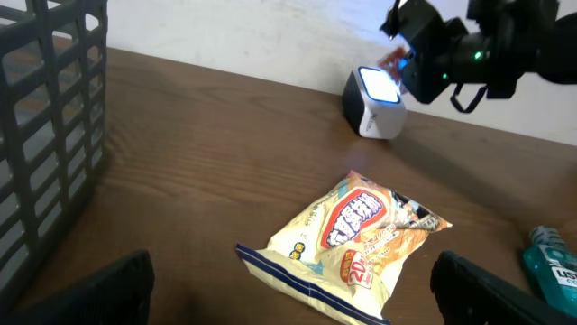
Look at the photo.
Input: Which way to the blue Listerine bottle located at (550, 260) from the tool tip, left or right? Reply in plain English.
Output: That's right.
Input: How far to the left or right of where the gripper is pointing is the snack bag located at (329, 261)? Reply in plain English.
Output: Best guess: 1.4 inches to the right.
Input: How far does the hand have to reach forward to get level with the snack bag located at (329, 261)? Reply in plain English.
Output: Approximately 4.7 inches.
